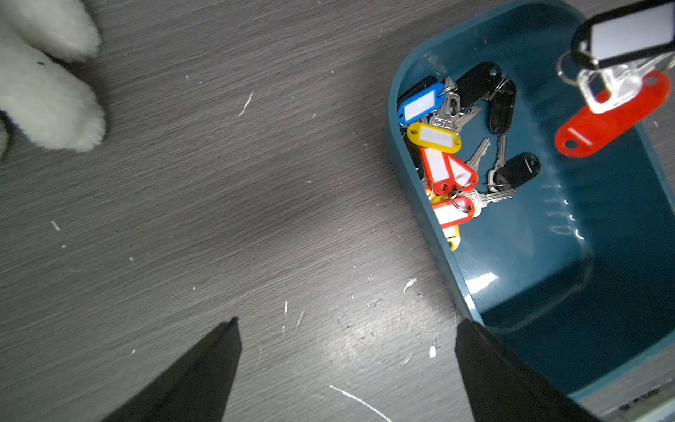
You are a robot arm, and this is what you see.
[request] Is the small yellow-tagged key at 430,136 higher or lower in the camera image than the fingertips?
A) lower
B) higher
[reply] B
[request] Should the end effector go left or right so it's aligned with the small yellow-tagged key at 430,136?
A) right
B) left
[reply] A
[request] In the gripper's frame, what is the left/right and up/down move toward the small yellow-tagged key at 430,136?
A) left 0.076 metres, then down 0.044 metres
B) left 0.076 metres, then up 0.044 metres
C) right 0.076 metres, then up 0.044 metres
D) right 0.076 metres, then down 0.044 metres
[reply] C
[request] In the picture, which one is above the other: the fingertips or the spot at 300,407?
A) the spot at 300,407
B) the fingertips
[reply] B
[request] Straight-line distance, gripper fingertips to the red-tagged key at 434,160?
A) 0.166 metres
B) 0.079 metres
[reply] A
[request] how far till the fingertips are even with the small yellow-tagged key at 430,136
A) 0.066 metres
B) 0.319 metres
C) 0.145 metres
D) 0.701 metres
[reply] C
